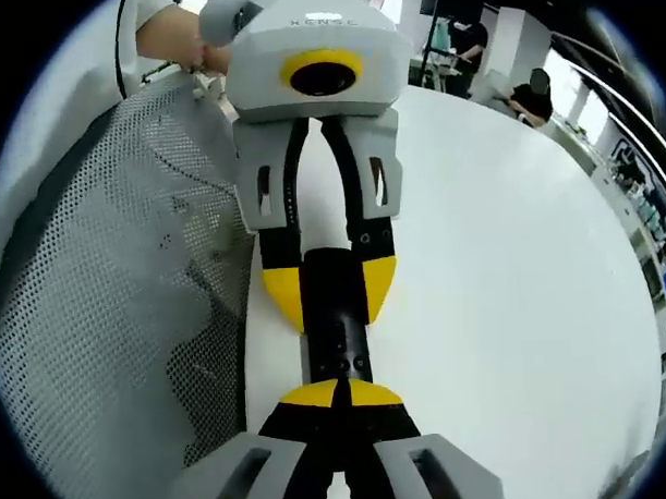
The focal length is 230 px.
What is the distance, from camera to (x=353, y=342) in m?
0.138

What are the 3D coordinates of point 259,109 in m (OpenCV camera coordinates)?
(-0.034, -0.066, 0.089)

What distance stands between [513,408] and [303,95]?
0.825 ft

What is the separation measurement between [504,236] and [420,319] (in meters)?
0.156

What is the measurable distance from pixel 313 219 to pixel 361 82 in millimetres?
142

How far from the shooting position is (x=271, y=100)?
85 mm

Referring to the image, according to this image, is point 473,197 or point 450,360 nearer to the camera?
point 450,360

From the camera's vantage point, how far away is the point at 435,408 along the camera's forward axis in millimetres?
119

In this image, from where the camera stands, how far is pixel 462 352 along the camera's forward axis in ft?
0.463

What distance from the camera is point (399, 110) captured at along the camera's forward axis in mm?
396

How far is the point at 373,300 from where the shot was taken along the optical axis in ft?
0.468

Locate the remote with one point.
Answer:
(336, 343)

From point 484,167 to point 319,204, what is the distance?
27.8 centimetres

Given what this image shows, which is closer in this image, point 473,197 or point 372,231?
point 372,231

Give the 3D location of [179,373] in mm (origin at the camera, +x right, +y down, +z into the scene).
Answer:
(-118, 90, 127)

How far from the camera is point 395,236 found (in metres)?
0.202

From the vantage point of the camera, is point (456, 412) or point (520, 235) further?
point (520, 235)

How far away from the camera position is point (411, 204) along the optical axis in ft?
0.749
